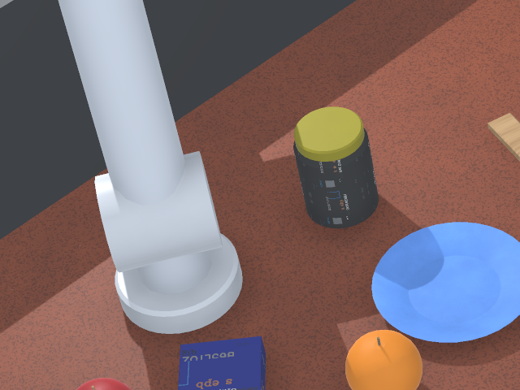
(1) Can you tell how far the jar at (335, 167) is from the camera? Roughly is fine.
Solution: 1.8 m
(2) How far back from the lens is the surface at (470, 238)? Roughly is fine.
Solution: 1.8 m
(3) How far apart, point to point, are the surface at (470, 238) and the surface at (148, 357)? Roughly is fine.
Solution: 0.4 m
